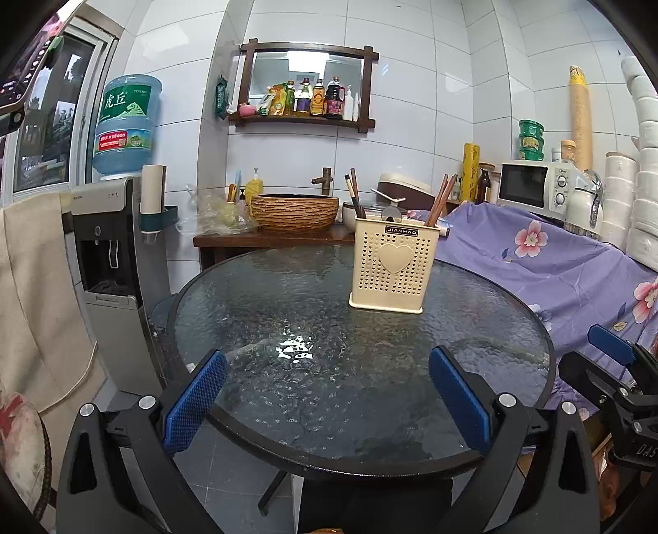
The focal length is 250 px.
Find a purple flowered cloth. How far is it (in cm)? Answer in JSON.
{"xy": [503, 254], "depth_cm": 84.1}
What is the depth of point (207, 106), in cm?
78.6
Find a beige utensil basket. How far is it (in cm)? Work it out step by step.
Position in the image: (394, 254)
Edges: (354, 261), (431, 268)
Size in the image = sqrt((431 - 354)**2 + (268 - 261)**2) = 77 px
Actual size ~ 13.1 cm
Distance from the camera = focal length * actual size / size in the image = 250 * 13.1 / 77 = 42.5 cm
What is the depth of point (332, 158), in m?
1.27
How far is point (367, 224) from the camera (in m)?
0.39
